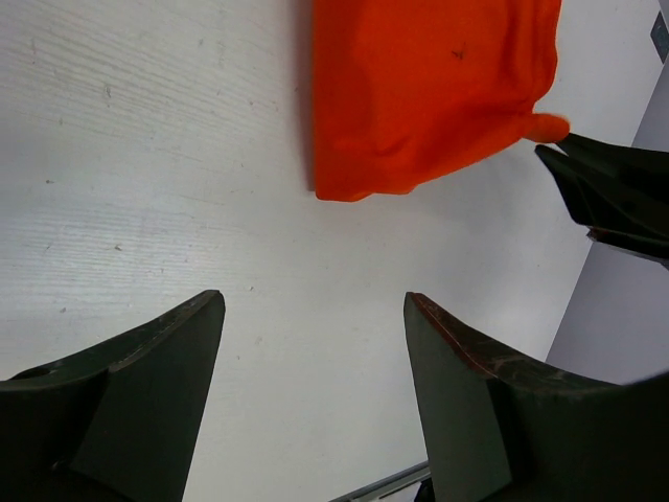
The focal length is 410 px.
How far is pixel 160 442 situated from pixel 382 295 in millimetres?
305

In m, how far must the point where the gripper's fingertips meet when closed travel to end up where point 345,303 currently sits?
0.214

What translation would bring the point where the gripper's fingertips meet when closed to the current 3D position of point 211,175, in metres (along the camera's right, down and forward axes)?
(-0.064, -0.065, 0.099)

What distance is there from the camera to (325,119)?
260 millimetres

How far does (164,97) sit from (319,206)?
0.427ft

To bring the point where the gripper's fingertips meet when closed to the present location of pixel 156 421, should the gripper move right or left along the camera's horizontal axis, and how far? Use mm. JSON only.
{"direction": "left", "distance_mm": 34}

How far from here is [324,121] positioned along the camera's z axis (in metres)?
0.261

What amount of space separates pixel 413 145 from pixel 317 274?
12.2cm

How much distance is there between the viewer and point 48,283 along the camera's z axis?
21.2 cm

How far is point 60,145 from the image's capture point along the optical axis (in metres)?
0.196

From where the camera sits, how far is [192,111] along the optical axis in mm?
230

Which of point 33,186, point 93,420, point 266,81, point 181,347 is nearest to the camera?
point 93,420

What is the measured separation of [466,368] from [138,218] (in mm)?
205

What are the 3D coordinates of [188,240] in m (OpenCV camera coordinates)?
(-0.085, -0.009, 0.252)

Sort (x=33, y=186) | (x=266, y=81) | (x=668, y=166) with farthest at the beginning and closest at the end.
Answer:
1. (x=668, y=166)
2. (x=266, y=81)
3. (x=33, y=186)

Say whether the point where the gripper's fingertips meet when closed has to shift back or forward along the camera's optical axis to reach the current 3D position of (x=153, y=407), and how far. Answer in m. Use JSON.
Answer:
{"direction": "back", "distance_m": 0.056}

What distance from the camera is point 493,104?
12.14 inches

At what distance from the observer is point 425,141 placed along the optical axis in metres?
0.288

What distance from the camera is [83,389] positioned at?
0.221 ft

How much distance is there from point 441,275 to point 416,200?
0.351ft

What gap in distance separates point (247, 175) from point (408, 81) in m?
0.120

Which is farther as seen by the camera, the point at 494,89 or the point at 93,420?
the point at 494,89

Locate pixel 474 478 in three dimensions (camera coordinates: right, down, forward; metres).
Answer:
(0.028, 0.043, 0.079)

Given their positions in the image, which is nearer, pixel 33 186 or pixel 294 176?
pixel 33 186

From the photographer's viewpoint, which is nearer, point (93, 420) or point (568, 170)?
point (93, 420)

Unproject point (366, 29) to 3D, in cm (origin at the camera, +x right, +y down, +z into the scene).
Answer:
(2.3, -12.9, 23.3)

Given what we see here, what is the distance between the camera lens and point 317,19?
23.6cm
